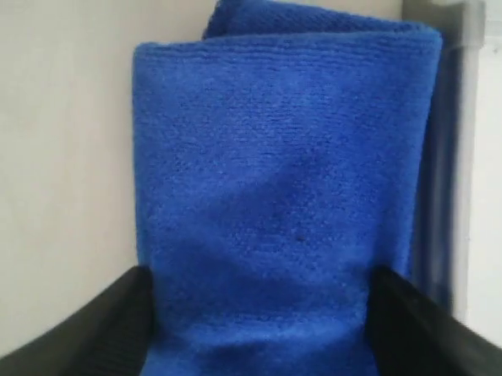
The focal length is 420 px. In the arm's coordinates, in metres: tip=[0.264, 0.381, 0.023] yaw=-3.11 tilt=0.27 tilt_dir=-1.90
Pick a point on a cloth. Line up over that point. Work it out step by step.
Cloth: at (279, 195)
Spot straight below the gripper: (267, 296)
Gap right in the image ≈ 0.002 m
Gap up in the image ≈ 0.031 m
Image right, in the arm's axes = (cos(yaw), sin(yaw)) = (cos(-3.11), sin(-3.11)) = (-1.000, -0.032)
Image up, in the arm's axes = (-sin(yaw), cos(yaw)) = (0.032, -1.000)
Move = gap right × image right + gap up × image up = 0.002 × (-1.000, -0.032) + 0.031 × (0.032, -1.000) = (-0.001, -0.031) m
Target = tip + move = (0.264, 0.381) + (-0.001, -0.031) = (0.263, 0.350) m
Distance to move = √((-0.001)² + (-0.031)²) = 0.031 m
Lined up already (within 0.02 m)? 0.031 ≥ 0.02, so no
